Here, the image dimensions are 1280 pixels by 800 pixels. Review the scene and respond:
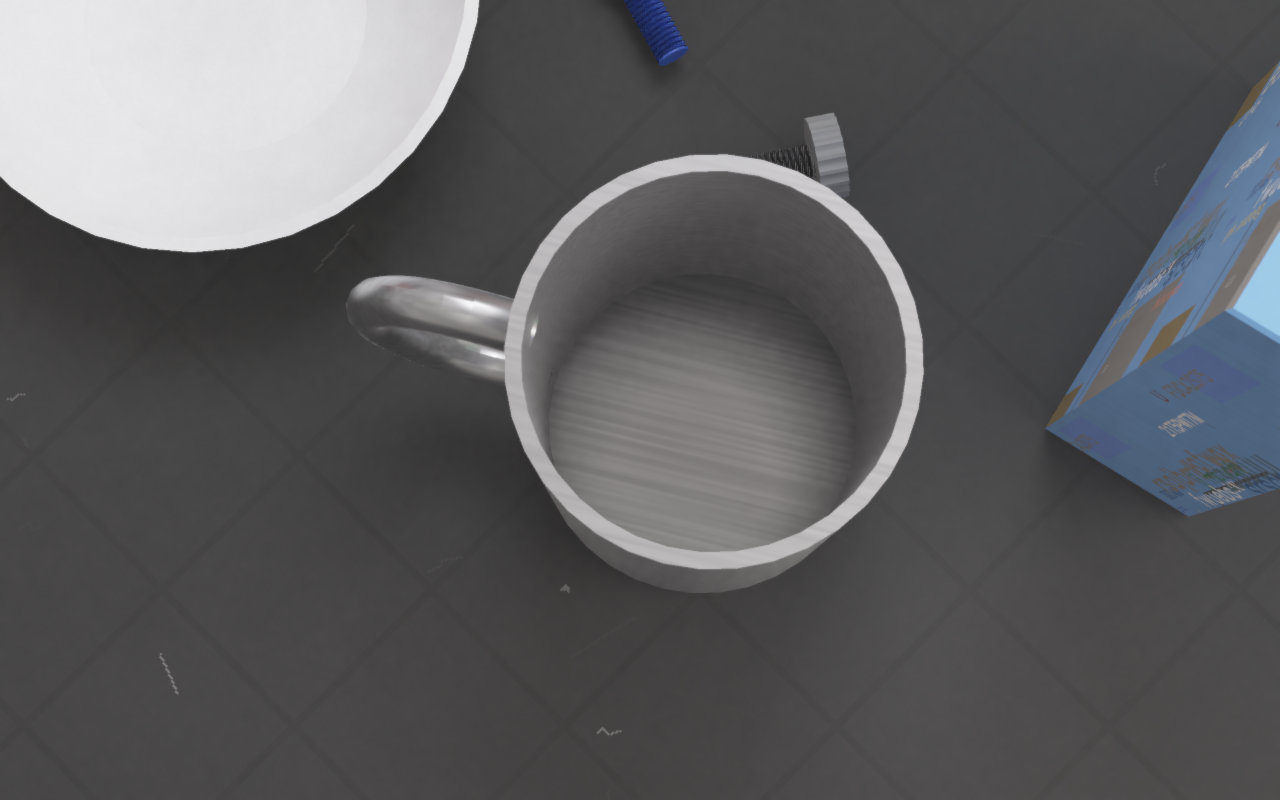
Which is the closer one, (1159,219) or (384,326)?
(384,326)

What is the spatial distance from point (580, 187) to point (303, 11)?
0.07 m

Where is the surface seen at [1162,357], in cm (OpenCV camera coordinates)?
(9.1, -0.7, 39.4)

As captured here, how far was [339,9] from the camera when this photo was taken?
519 mm

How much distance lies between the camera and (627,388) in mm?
507

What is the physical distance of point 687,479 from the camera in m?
0.51

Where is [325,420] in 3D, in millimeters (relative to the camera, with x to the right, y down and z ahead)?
(-71, 5, 511)

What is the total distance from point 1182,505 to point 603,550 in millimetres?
136

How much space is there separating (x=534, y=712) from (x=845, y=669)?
0.229 feet

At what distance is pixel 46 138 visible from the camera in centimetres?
50.1

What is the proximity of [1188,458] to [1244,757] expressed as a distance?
0.279 ft

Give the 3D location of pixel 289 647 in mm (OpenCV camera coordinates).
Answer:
(-78, 55, 505)

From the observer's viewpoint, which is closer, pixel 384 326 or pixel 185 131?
pixel 384 326

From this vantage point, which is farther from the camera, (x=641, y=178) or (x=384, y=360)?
(x=384, y=360)

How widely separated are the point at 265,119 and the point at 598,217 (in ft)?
0.43

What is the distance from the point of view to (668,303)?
1.672ft

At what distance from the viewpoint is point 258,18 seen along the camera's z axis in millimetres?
519

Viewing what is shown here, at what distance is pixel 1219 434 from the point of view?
1.381 feet

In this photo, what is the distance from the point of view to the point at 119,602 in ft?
1.66

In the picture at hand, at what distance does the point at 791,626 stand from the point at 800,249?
9.6cm

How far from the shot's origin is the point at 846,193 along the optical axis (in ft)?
1.66
